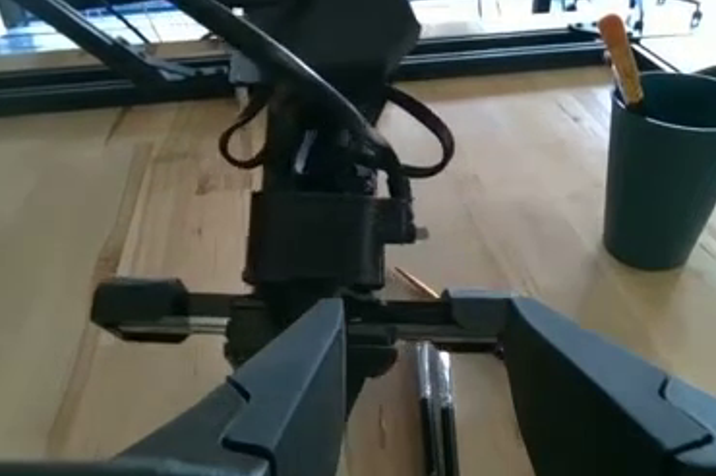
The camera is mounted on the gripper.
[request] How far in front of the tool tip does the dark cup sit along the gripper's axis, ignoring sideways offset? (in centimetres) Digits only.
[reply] 23.4
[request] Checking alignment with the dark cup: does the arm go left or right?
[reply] right
